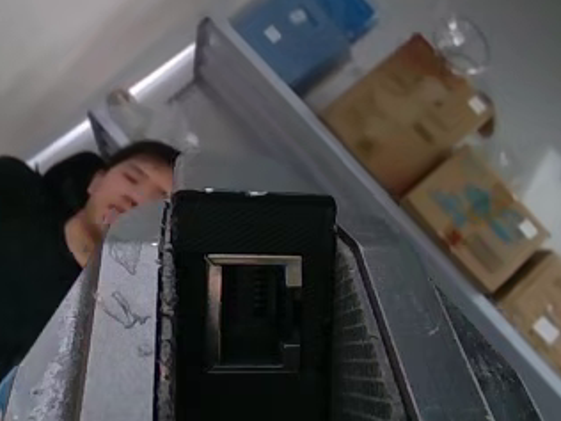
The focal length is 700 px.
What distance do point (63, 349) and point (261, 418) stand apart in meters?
0.028

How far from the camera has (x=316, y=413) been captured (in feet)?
0.278

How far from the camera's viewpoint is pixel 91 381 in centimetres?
6.3

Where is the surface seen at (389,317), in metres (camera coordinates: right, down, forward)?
(0.010, 0.010, 0.072)

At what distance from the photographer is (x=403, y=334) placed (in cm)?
7.0

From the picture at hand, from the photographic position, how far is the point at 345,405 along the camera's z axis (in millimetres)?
79

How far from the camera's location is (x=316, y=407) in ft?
0.278

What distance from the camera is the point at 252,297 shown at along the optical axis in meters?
0.084

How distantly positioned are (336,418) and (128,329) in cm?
2.9

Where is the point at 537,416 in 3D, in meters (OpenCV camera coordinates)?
(0.023, 0.018, 0.068)

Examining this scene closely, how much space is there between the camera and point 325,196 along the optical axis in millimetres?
85

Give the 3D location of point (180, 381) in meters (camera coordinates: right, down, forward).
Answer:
(-0.012, 0.020, 0.081)

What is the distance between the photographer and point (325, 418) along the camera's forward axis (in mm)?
85

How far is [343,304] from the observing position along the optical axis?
0.081 m
